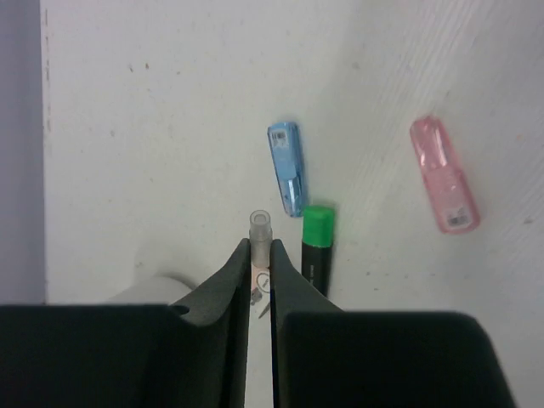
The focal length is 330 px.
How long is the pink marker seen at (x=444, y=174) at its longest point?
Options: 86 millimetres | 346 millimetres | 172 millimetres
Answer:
86 millimetres
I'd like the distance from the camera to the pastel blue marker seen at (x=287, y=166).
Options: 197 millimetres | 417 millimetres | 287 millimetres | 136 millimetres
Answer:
287 millimetres
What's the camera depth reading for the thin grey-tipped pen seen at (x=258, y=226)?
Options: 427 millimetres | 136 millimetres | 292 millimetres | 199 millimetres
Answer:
136 millimetres
